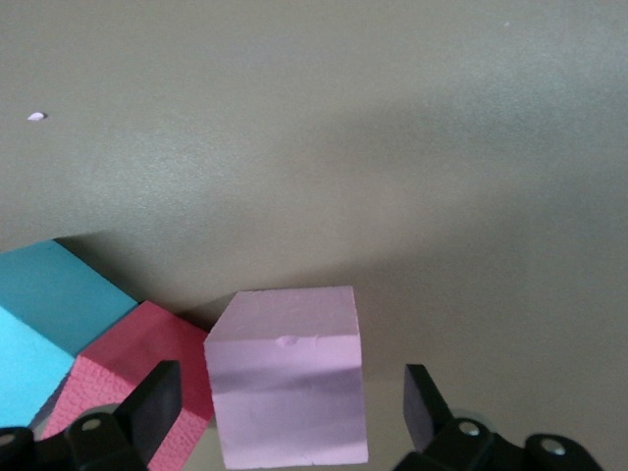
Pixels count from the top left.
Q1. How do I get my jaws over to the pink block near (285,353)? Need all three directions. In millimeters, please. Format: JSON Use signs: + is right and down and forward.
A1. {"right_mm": -2, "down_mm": -18, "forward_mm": -11}

